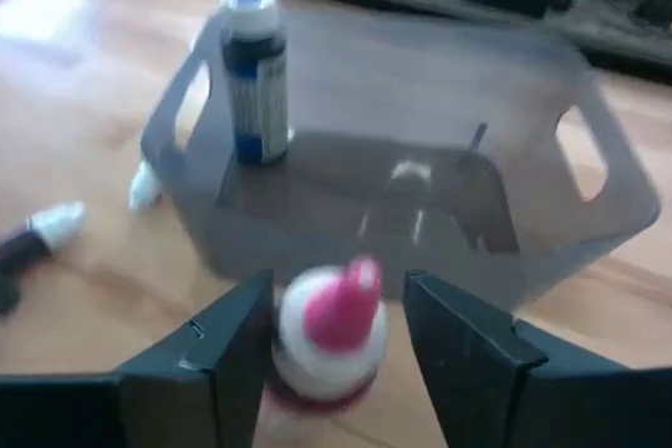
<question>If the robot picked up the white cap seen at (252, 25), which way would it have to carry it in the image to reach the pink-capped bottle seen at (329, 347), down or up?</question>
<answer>down</answer>
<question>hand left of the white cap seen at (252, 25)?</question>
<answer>no</answer>
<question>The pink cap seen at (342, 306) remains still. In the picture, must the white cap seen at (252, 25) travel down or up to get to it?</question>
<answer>down</answer>
